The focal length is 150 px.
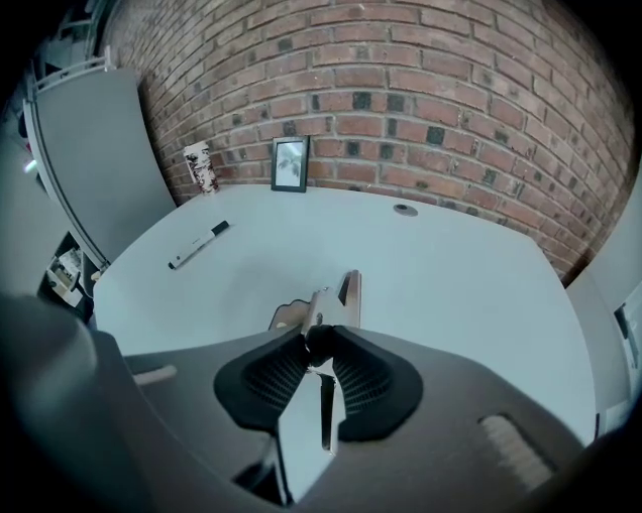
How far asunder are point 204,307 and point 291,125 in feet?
1.481

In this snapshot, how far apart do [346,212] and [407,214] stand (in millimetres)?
137

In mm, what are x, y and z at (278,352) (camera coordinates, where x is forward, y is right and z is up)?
(71, -22, -50)

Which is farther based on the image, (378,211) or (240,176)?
(240,176)

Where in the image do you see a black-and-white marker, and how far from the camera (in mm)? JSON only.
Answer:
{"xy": [198, 244], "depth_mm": 243}

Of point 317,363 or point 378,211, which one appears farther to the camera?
point 378,211

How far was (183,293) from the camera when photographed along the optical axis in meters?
0.183

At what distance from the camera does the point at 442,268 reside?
0.654 feet

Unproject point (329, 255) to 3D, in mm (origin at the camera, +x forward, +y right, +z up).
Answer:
(229, 13, 2)

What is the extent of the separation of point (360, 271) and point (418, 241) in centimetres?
13.3

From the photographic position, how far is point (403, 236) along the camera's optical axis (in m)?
0.254

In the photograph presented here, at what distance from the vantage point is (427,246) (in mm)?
234

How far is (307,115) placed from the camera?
294 millimetres

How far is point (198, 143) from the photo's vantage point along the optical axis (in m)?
0.343

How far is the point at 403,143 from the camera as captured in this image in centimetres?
27.7

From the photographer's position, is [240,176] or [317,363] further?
[240,176]

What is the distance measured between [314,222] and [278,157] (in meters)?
0.250

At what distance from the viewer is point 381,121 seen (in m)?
0.259

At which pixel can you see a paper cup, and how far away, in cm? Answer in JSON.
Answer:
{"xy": [202, 166], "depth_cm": 38.0}
